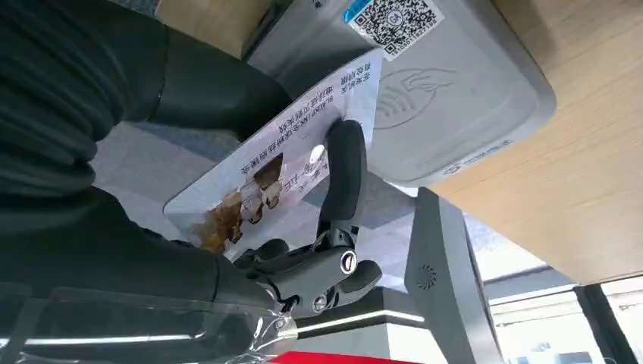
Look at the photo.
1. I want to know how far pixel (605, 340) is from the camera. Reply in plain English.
It's 2.65m away.
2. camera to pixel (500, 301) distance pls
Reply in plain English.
Looks like 2.88m.
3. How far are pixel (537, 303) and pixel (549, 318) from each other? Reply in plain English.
Just about 0.27m.
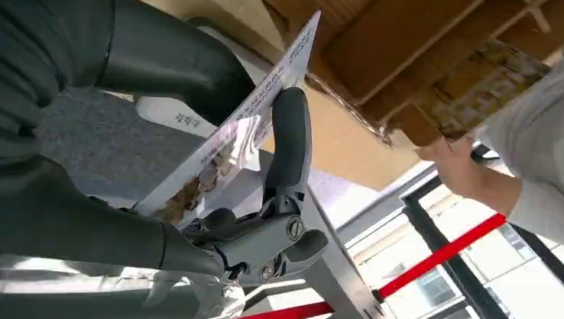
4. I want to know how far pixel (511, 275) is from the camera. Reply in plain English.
It's 3.01m away.
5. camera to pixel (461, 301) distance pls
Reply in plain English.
Looks like 3.13m.
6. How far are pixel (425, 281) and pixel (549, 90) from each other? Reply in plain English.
Just about 3.06m.
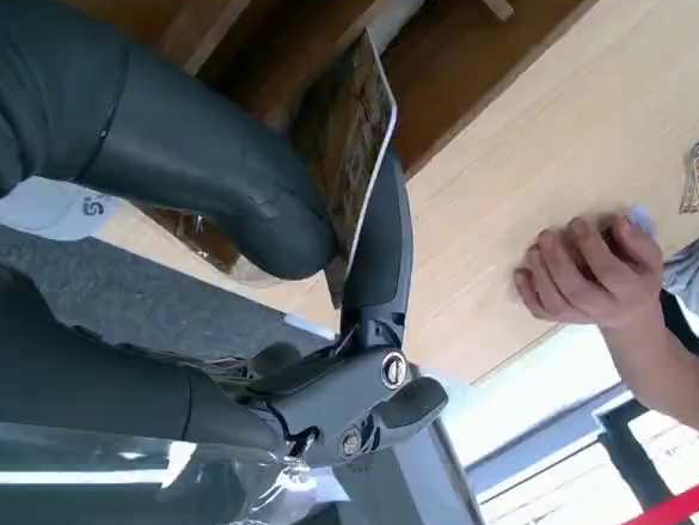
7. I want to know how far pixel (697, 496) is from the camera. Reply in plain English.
It's 1.17m away.
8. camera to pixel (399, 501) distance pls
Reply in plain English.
Looks like 1.16m.
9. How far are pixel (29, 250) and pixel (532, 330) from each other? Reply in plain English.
Just about 1.15m.
